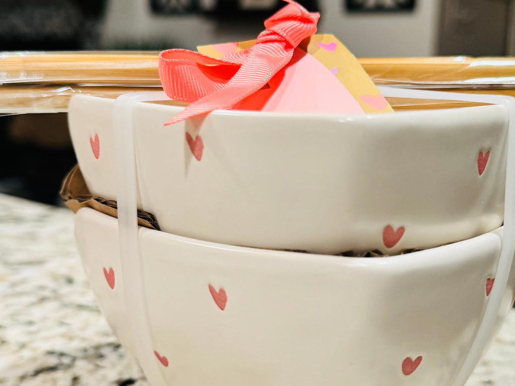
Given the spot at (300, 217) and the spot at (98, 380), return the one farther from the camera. spot at (98, 380)
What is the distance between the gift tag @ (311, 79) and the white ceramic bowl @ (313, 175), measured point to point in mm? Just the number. 54
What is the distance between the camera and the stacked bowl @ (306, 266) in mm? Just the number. 252
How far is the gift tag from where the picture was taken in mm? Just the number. 285
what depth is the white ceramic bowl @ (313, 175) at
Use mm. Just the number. 245
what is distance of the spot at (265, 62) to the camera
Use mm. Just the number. 276
